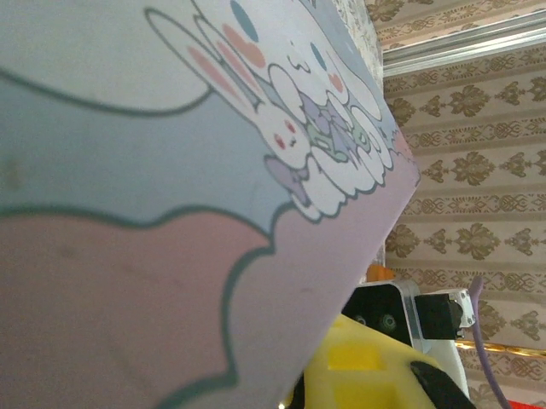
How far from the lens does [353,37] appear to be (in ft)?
1.65

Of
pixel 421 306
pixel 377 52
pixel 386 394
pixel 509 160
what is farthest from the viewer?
pixel 377 52

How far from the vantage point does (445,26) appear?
0.65m

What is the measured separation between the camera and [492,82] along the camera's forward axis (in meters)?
0.65

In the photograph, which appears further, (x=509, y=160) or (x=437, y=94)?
(x=437, y=94)

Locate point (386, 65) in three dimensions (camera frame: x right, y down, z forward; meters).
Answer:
(0.244, -0.310, 0.732)

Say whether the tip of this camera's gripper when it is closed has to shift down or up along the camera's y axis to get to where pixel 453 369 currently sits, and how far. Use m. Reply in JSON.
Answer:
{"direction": "down", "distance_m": 0.049}

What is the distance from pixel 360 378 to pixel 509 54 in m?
0.80

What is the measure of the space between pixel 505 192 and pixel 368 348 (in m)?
0.67

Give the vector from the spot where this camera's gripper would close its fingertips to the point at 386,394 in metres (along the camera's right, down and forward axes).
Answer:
(0.018, 0.000, -0.034)

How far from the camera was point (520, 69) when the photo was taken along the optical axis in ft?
2.06

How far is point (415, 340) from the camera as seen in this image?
0.559 ft

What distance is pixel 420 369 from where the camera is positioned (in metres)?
0.06

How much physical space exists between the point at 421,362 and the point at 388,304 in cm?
12.5

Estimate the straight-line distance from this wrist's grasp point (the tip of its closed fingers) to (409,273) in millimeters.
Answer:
633

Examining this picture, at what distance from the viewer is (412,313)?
0.17 metres

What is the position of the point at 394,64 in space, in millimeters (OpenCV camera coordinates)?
(261, -309, 725)

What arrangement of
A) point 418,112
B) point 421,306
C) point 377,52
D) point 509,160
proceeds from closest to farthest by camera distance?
point 421,306, point 509,160, point 377,52, point 418,112

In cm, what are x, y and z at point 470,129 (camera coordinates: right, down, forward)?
(38.5, -15.0, 65.1)

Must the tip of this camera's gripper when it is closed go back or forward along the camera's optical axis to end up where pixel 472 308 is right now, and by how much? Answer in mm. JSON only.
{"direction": "forward", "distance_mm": 90}

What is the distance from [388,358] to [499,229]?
2.154ft

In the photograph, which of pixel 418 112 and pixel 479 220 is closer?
pixel 479 220

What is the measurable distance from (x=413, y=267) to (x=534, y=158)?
0.29m

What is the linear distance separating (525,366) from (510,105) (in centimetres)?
46.5

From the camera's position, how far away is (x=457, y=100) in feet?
2.21

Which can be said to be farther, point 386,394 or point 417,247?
point 417,247

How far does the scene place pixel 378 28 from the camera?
0.66 m
